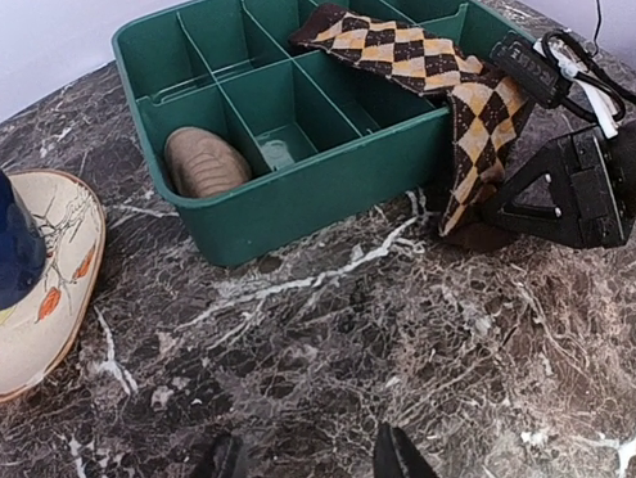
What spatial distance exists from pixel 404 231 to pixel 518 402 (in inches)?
5.49

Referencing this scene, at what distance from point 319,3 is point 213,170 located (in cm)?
24.0

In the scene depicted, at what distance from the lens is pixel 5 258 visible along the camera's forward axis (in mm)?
231

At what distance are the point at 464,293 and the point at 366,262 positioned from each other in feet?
0.224

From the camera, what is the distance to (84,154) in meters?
0.358

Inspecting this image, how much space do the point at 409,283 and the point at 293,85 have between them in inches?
6.87

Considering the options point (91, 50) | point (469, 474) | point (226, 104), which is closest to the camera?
point (469, 474)

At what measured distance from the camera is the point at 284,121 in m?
0.358

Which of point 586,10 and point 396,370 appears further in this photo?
point 586,10

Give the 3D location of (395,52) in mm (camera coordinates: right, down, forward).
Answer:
(58, -137, 302)

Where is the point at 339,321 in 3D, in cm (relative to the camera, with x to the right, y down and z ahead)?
(1.4, 5.1, 27.0)

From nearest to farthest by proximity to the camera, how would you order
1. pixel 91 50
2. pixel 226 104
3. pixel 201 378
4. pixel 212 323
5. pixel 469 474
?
pixel 469 474 → pixel 201 378 → pixel 212 323 → pixel 226 104 → pixel 91 50

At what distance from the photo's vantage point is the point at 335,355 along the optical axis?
0.845 feet

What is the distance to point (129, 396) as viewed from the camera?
241 mm

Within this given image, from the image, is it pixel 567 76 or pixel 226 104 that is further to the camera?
pixel 226 104

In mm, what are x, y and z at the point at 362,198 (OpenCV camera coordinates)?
(30, -27, 294)

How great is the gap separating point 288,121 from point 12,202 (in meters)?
0.226

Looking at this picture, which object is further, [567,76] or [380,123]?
[380,123]

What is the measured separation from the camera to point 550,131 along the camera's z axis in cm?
36.3

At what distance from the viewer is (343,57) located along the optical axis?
1.002 feet

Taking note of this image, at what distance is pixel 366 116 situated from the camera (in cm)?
34.8

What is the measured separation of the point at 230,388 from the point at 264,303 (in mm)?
59

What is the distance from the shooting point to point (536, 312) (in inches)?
10.53
